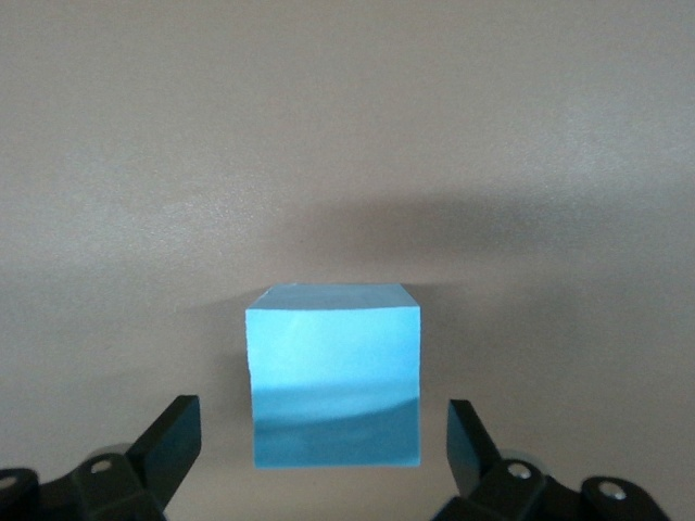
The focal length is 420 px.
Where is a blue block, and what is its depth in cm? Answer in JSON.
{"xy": [333, 375], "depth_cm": 14.7}
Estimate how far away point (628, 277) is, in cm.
21.0
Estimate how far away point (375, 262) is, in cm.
20.4
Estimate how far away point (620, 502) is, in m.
0.09
